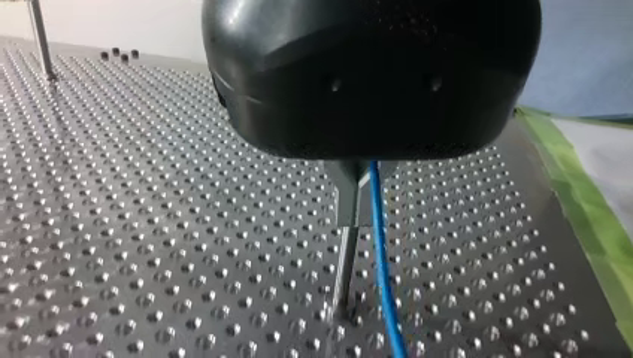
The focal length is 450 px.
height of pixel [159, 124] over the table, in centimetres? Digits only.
0.0
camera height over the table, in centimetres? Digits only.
17.2
